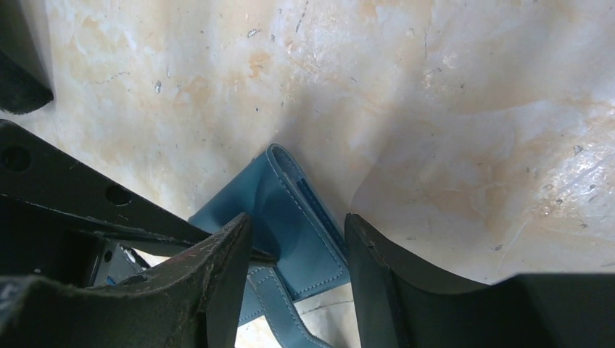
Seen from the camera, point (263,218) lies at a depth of 158 mm.
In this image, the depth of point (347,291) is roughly 167 mm.
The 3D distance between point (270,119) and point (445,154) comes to 85 mm.
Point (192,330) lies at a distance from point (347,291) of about 112 mm.
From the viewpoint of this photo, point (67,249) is 131 mm away.
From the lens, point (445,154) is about 121 mm away.
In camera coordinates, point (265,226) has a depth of 159 mm.
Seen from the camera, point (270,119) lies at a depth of 161 mm.
